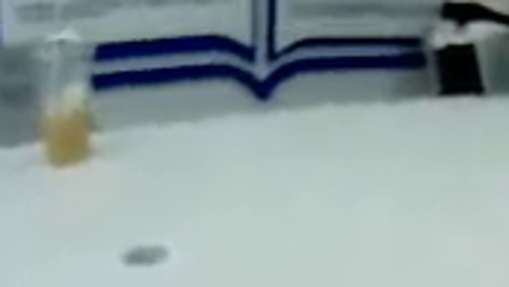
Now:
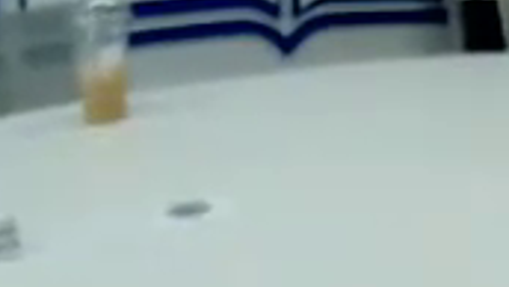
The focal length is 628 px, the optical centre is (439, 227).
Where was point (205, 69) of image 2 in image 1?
[179, 113]
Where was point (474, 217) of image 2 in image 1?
[451, 266]
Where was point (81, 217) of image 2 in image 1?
[31, 262]
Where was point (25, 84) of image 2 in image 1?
out of view
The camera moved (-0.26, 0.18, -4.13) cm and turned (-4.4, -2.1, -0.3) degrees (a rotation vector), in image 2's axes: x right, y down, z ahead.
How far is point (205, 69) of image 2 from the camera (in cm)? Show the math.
Match in image 1: (179, 113)
Lens distortion: too large to triangulate
Depth ~ 216.7 cm
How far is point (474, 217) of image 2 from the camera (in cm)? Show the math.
Match in image 1: (451, 266)
Lens distortion: small
Without the rotation = (451, 266) rotated by (4.4, 2.1, 0.3) degrees = (474, 218)
Disparity in y = 218 - 217 = 1 px, too small to triangulate
Depth ~ 52.3 cm
